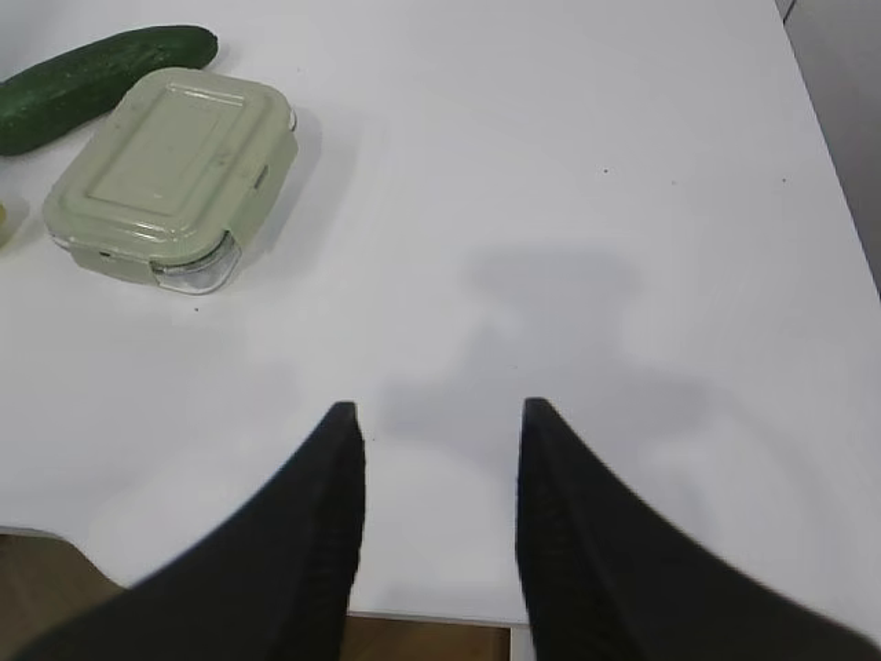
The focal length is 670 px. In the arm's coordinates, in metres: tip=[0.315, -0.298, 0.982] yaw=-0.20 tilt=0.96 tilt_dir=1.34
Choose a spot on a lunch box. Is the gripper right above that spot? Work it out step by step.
Lunch box: at (168, 176)
Where the gripper would land: (409, 604)
Gap right in the image ≈ -0.132 m
Gap up in the image ≈ 0.210 m
Image right, in the arm's axes = (cos(yaw), sin(yaw)) = (cos(-0.20), sin(-0.20)) = (0.980, -0.199)
Image up, in the arm's axes = (-sin(yaw), cos(yaw)) = (0.199, 0.980)
Move = gap right · image right + gap up · image up = -0.132 · (0.980, -0.199) + 0.210 · (0.199, 0.980) = (-0.088, 0.232) m
Goal = tip + move = (0.315, -0.298) + (-0.088, 0.232) = (0.227, -0.066) m
Distance to move = √((-0.088)² + 0.232²) = 0.248 m
Lined up (within 0.02 m)? 0.248 ≥ 0.02, so no
